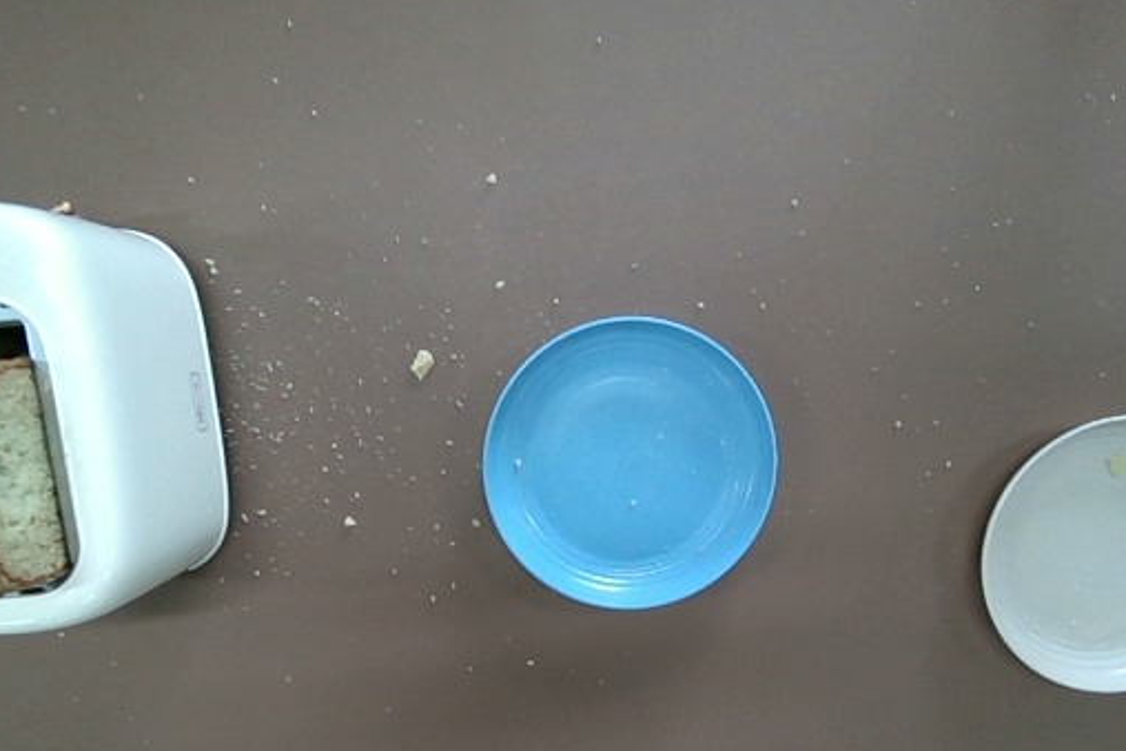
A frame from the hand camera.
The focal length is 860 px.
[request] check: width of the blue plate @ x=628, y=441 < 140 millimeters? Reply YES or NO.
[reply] NO.
